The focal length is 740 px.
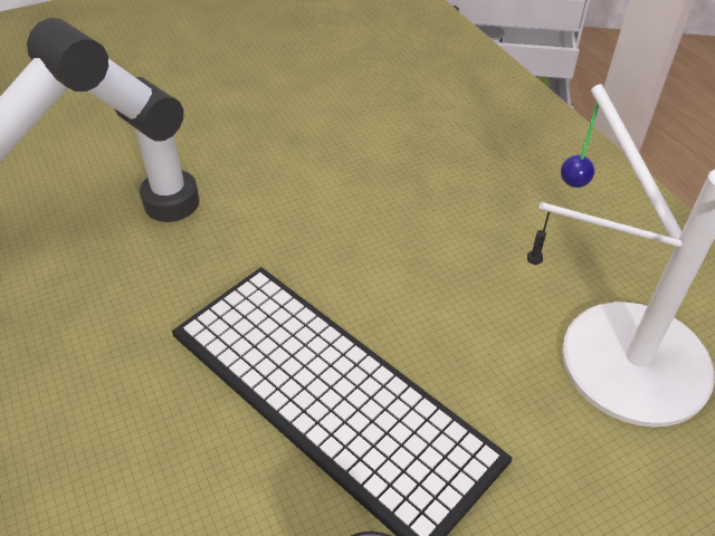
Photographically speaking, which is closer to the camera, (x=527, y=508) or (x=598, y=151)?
(x=527, y=508)

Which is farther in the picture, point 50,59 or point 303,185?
point 303,185

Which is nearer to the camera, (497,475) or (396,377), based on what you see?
(497,475)

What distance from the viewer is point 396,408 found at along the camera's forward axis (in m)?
0.736

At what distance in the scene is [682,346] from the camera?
0.792 metres

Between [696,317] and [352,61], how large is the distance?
65.0 cm

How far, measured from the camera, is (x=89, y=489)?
0.695 meters

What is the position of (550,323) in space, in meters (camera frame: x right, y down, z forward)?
(0.216, 0.062, 0.830)

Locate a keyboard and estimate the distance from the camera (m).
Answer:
(344, 407), 0.736 m

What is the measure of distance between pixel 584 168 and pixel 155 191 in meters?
0.508

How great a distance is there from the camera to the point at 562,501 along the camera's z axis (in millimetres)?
689

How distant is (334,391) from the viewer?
0.752 meters

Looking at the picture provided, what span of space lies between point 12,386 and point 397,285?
1.408 ft

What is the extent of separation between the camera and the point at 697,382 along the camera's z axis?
0.761 metres

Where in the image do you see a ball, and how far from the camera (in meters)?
[578,171], 0.773 meters

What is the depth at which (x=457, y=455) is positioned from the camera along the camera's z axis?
2.302 feet

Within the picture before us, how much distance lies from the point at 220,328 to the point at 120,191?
291 millimetres

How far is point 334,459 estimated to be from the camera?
698mm

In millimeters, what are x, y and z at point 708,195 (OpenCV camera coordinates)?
(287, -59, 605)
